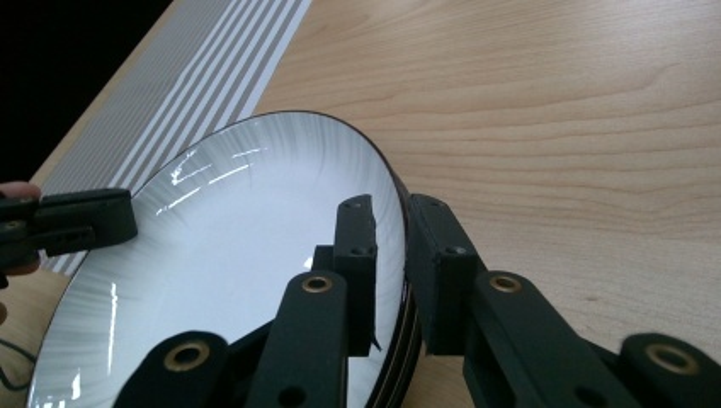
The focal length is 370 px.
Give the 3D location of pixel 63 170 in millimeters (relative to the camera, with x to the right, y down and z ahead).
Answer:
(-332, -37, 411)

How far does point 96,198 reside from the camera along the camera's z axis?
0.640 feet

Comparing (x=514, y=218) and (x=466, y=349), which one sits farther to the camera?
(x=514, y=218)

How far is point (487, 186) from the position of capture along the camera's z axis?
171mm

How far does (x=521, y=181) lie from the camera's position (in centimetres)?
16.5

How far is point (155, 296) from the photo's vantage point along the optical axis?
203 mm

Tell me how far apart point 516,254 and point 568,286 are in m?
0.022

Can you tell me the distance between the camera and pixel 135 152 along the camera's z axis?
0.354 metres

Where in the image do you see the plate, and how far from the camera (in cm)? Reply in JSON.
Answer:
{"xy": [230, 255], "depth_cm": 19.9}

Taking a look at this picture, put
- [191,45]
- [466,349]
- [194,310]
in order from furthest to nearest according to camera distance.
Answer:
1. [191,45]
2. [194,310]
3. [466,349]

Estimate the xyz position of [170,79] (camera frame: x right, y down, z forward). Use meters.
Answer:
(-0.211, -0.139, 0.410)

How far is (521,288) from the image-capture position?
70 mm

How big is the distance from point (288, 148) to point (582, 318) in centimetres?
14.7

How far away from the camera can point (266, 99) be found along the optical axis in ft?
0.975

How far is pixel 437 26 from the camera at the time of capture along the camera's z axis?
249 millimetres

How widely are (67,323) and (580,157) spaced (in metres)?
0.261

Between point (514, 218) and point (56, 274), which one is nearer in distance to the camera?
point (514, 218)

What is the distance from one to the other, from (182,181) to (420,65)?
16.1cm
